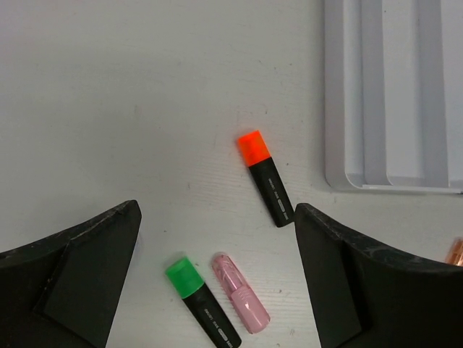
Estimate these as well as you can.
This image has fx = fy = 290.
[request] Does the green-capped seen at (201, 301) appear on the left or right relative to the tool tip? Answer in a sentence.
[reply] Relative to my fingers, the green-capped seen at (201, 301) is on my left.
